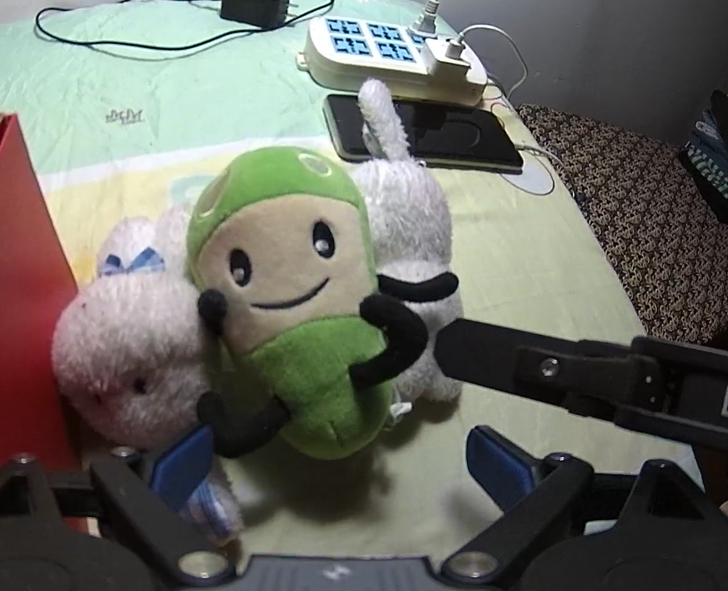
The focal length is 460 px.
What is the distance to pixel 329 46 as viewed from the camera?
1.169ft

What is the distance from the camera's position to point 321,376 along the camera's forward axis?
6.45 inches

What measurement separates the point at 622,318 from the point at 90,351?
0.353 m

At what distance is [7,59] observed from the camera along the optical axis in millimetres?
315

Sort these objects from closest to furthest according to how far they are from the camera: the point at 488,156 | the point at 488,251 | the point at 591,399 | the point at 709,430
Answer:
the point at 709,430 < the point at 591,399 < the point at 488,251 < the point at 488,156

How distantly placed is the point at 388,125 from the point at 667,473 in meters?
0.207

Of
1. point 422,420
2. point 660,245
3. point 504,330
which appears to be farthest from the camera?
point 660,245

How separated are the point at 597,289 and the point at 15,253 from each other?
1.206 feet

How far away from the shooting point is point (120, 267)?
19.2 centimetres

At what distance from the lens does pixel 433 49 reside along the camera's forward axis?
36.1 centimetres

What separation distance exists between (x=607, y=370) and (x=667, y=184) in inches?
34.79

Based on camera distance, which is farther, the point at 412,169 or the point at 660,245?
the point at 660,245

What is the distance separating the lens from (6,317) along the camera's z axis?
0.385 ft

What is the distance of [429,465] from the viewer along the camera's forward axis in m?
0.227

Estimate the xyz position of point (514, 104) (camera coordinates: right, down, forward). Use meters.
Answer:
(0.272, -0.344, 0.747)

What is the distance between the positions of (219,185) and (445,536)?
0.644 feet

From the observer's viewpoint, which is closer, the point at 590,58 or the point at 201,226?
the point at 201,226

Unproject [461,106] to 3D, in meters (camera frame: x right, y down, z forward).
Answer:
(0.092, -0.177, 0.400)

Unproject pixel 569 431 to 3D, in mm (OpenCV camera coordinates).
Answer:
(129, 83, 259)

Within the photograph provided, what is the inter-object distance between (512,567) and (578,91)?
902 millimetres

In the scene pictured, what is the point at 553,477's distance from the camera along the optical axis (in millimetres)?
85

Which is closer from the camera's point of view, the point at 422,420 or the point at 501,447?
the point at 501,447

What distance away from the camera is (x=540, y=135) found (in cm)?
66.9
